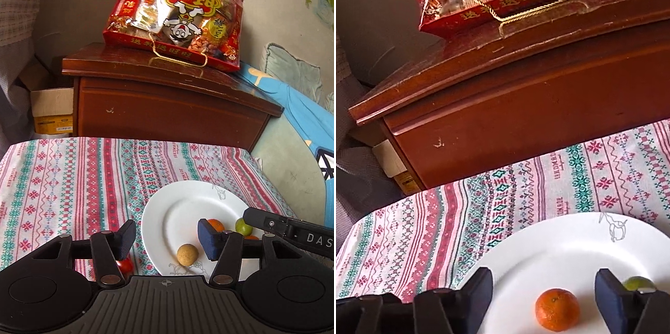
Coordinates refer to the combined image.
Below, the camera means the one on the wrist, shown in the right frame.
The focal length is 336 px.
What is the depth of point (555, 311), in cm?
22.2
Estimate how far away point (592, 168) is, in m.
0.371
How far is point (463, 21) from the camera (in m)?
0.513
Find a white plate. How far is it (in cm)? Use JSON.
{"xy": [574, 249], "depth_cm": 28.8}
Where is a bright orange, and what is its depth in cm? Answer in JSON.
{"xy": [558, 308], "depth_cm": 22.2}
